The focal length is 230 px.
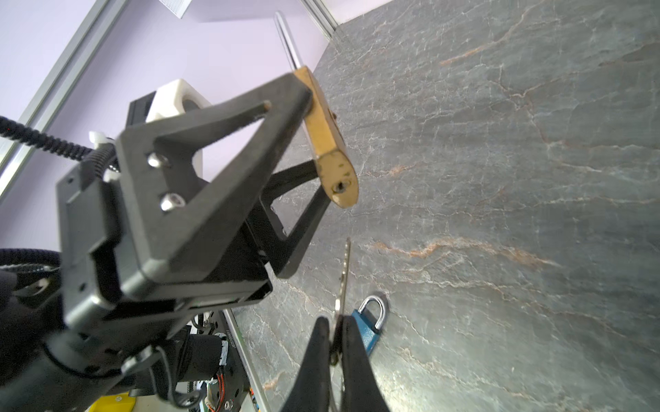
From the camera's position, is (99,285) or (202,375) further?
(202,375)

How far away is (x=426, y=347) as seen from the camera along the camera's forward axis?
215 mm

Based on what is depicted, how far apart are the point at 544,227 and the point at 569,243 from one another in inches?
0.73

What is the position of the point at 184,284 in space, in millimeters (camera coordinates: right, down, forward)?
(-53, 29, 83)

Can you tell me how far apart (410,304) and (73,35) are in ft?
2.246

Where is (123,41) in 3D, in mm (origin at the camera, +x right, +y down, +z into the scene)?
(-420, -294, 463)

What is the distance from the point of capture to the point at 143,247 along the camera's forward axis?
7.3 cm

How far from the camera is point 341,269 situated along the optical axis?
0.316m

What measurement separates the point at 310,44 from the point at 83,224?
740 mm

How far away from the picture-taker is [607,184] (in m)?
0.178

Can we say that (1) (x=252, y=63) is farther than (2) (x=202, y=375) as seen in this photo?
Yes

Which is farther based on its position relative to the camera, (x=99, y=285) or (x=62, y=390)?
(x=62, y=390)

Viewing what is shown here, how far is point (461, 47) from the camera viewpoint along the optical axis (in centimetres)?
32.7

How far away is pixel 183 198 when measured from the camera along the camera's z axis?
3.43 inches

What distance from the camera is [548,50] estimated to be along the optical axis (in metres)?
0.246

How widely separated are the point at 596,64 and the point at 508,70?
0.071 metres

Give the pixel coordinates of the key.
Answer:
(344, 275)

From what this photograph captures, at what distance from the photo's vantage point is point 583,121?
7.98 inches
